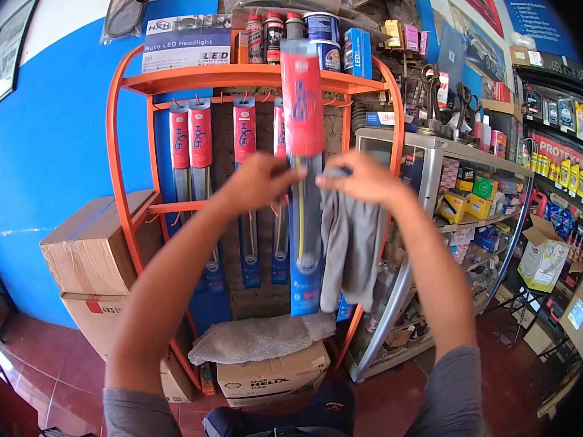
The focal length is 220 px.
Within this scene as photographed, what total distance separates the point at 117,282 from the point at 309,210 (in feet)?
1.524

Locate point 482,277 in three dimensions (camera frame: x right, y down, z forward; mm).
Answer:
(1126, 341, 914)

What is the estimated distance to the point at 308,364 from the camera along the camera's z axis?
669mm

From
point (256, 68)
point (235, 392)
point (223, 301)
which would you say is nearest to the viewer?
point (256, 68)

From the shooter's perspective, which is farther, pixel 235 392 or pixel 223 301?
pixel 223 301

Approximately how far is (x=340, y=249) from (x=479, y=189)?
0.781 metres

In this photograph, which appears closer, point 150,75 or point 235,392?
point 150,75

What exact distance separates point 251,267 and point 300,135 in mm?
610

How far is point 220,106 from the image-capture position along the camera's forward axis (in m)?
0.642

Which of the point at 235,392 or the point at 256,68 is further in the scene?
the point at 235,392

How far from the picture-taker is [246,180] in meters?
0.302

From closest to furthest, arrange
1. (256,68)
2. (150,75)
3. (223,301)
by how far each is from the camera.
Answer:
1. (150,75)
2. (256,68)
3. (223,301)

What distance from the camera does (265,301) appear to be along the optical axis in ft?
3.354

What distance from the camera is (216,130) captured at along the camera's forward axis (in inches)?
26.69

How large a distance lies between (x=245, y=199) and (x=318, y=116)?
0.183 metres

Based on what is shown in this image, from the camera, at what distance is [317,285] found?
460 millimetres

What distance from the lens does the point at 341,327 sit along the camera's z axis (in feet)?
3.291

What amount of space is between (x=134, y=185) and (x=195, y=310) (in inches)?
23.89

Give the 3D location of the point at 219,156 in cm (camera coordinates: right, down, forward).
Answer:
(-23.7, -20.8, 69.7)

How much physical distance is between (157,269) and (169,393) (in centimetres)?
86.9

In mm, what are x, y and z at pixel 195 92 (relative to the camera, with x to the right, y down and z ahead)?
(-290, -391, 567)

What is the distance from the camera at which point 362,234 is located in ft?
1.278

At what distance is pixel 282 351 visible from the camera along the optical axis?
26.56 inches
